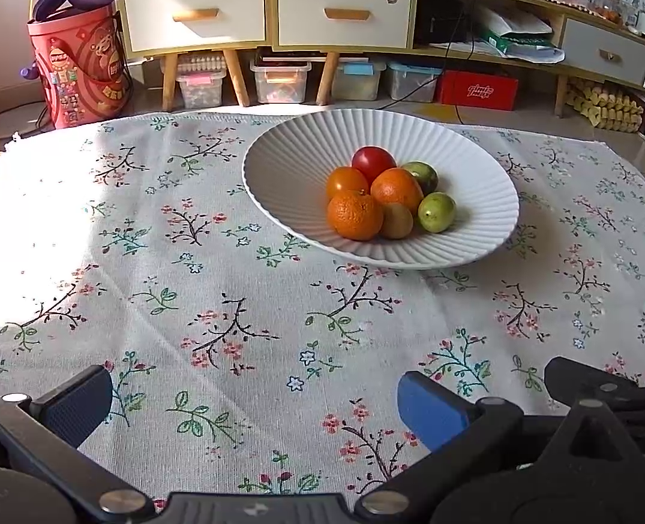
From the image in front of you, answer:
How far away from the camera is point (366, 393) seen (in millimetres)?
235

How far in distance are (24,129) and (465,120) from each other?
1324 millimetres

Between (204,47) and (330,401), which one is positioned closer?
(330,401)

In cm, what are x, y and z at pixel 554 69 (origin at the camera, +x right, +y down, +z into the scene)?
(75.7, -60.0, 119.1)

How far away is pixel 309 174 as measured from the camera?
352mm

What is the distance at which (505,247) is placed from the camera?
0.34 m

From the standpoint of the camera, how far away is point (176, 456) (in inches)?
7.70

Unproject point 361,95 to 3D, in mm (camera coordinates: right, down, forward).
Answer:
(126, -493, 1265)

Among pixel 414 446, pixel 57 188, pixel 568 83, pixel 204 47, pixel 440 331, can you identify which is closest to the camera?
pixel 414 446

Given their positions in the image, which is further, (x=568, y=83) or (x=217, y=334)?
(x=568, y=83)

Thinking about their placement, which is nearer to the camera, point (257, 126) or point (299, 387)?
point (299, 387)

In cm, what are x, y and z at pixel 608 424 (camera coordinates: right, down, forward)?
(6.3, 3.4, 7.7)

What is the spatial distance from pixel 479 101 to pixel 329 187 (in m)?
1.19

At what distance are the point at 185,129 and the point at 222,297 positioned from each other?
220mm

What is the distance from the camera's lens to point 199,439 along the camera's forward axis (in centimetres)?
20.4

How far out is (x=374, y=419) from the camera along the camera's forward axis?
0.22 metres

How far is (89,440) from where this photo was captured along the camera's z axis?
7.58 inches

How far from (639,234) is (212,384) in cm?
42.9

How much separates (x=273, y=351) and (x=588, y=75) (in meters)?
1.51

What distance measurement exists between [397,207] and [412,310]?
0.227 ft

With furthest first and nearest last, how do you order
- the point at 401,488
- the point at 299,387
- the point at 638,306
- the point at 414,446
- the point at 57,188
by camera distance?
the point at 57,188 > the point at 638,306 > the point at 299,387 > the point at 414,446 > the point at 401,488

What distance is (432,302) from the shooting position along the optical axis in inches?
11.06

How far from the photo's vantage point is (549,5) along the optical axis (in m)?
1.07
